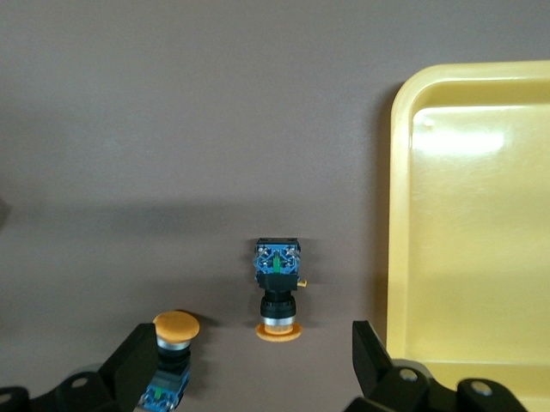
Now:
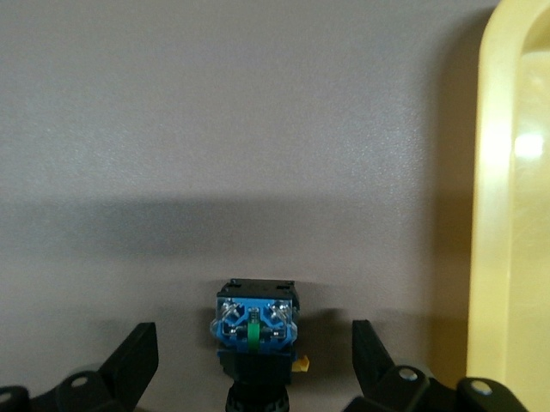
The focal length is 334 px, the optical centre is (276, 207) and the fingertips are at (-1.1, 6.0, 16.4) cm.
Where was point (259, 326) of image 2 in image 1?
[279, 259]
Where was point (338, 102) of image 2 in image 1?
[320, 134]
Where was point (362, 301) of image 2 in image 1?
[335, 248]
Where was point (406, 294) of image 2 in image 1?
[360, 244]
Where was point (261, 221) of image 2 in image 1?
[277, 203]
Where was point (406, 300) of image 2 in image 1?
[361, 247]
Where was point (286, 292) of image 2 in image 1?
[293, 242]
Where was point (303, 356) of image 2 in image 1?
[303, 279]
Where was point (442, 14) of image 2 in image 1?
[377, 84]
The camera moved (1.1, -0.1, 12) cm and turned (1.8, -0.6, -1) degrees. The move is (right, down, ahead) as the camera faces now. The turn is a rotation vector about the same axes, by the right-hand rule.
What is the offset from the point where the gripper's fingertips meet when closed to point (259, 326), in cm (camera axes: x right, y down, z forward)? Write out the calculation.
Match in image 1: (279, 259)
Lens distortion: small
Without the rotation = (279, 259) rotated by (-1.8, 0.6, 1) degrees = (282, 270)
Parallax in y = 270 - 326 = -56 px
Pixels from centre = 270 - 207 = 63 px
Depth = (focal length × move down - pixels from centre × move ahead) / parallax = (334 × (-0.1) - 63 × 12) / (-56) = (-33.4 - 756) / (-56) = -789.4 / (-56) = 14.1 cm
Right of the camera = (x - centre x) × depth / focal length = (259 - 276) × 14.1 / 334 = -0.7 cm
Down from the camera = (y - centre y) × depth / focal length = (326 - 207) × 14.1 / 334 = 5.0 cm
From the fingertips = (right, down, depth) - fingertips = (-0.7, 5.0, 14.1) - (-1.1, 6.0, 16.4) = (0.4, -1.0, -2.3) cm
Between the fingers? maybe
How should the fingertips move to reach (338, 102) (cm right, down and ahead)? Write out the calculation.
Match in image 1: (320, 134)
Lens distortion: small
Without the rotation = (320, 134) rotated by (-1.8, 0.6, 1) degrees = (324, 146)
Parallax in y = 146 - 102 = 44 px
Pixels from centre = 146 - 207 = -61 px
Depth = (focal length × move down - pixels from centre × move ahead) / parallax = (334 × (-0.1) - (-61) × 12) / 44 = (-33.4 - (-732)) / 44 = 698.6 / 44 = 15.9 cm
Right of the camera = (x - centre x) × depth / focal length = (338 - 276) × 15.9 / 334 = 3.0 cm
Down from the camera = (y - centre y) × depth / focal length = (102 - 207) × 15.9 / 334 = -5.0 cm
From the fingertips = (right, down, depth) - fingertips = (3.0, -5.0, 15.9) - (-1.1, 6.0, 16.4) = (4.1, -11.0, -0.5) cm
Between the fingers? no
